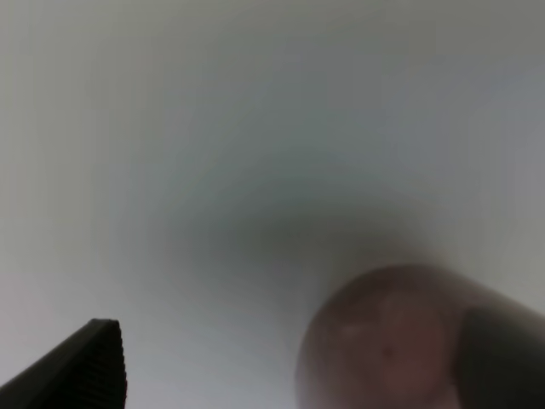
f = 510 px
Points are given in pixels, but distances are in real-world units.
- How far would I have to move to get from the spot at column 217, row 145 to the spot at column 251, row 375 in a straight line?
- around 0.059 meters
- How far off is the spot at column 56, row 238 from the spot at column 461, row 151?
- around 0.102 meters
- the depth at the spot at column 263, row 280?
- around 0.131 meters
- How far into the scene is the spot at column 412, row 270, counting from the camera?
- around 0.133 meters
